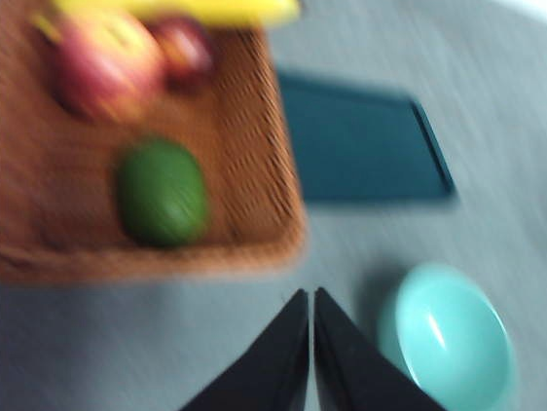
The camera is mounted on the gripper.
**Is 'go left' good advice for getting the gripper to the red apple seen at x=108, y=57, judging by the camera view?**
Yes

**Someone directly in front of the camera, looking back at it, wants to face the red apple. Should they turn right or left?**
Right

